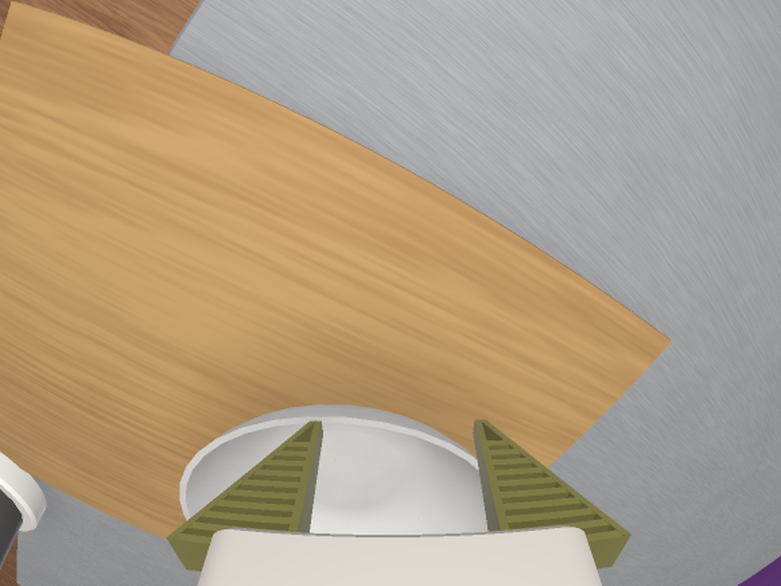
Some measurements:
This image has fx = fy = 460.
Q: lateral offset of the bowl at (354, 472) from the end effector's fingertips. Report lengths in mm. It's 22 millimetres left.
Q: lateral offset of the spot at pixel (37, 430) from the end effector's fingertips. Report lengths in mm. It's 222 millimetres left.
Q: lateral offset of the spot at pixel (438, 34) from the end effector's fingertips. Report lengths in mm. It's 13 millimetres right.
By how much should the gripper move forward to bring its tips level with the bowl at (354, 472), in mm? 40 millimetres forward.
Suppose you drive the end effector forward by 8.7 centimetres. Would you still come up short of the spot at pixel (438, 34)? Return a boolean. False
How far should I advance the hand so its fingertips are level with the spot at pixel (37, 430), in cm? 3.9 centimetres.
